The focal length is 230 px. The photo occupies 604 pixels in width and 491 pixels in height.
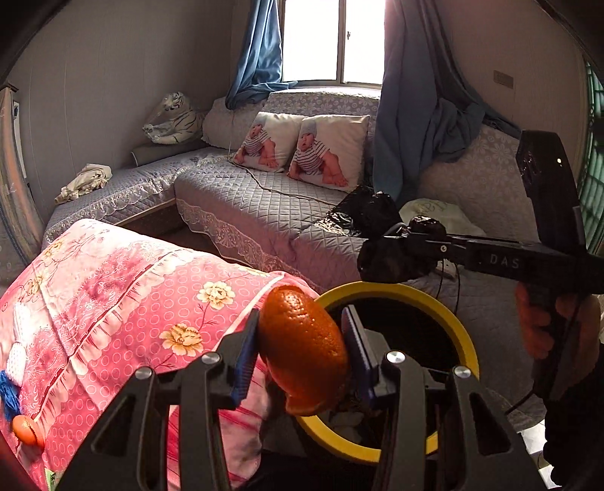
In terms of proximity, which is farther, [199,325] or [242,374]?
[199,325]

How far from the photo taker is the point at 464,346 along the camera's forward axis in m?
0.262

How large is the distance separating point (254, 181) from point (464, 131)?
993 millimetres

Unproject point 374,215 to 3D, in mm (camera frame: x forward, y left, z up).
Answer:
(215, -69, 40)

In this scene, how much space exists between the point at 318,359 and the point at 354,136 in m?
1.050

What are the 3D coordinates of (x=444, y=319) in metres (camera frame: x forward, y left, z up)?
(0.304, -0.219, -0.097)

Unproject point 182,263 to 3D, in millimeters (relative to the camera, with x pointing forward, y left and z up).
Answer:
(337, 192, -10)

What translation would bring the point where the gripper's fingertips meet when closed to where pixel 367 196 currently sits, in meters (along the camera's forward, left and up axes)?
(0.099, -0.067, 0.097)

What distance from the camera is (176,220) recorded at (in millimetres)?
1342

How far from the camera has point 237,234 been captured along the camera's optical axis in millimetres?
850

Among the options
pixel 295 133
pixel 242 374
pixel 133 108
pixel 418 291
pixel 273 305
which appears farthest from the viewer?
pixel 133 108

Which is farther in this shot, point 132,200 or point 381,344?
point 132,200

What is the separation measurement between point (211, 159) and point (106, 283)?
131.7 centimetres

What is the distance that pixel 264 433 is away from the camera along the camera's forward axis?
22.0 cm

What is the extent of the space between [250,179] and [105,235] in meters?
0.774

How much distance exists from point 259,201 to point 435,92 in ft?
3.124

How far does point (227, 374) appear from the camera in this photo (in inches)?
2.84

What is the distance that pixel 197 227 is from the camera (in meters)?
1.132

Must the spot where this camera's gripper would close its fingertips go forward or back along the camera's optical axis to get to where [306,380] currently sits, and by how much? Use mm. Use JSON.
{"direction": "back", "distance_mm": 43}

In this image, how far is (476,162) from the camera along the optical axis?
71.5 cm

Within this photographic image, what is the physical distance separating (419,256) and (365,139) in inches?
37.50

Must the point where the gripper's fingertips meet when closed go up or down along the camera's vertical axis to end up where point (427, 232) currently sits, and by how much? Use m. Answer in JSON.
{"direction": "up", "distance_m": 0.057}

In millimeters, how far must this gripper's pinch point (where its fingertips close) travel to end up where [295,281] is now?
246

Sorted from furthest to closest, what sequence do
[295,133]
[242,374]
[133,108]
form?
[133,108] > [295,133] > [242,374]

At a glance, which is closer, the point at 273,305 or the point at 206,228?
the point at 273,305

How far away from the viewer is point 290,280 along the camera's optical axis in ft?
1.217

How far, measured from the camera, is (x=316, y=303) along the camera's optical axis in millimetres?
111
